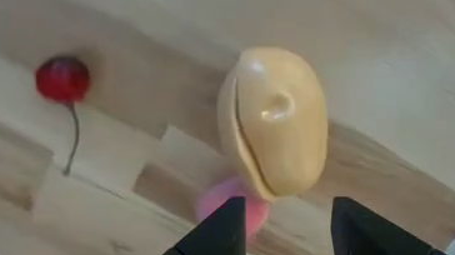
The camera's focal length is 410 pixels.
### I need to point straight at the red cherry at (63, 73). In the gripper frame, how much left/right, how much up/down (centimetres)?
left by 8.9 cm and up by 2.8 cm

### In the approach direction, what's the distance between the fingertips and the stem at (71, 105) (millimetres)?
81 mm

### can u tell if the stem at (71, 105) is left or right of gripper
left

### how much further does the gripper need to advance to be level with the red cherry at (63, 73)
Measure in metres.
0.065 m

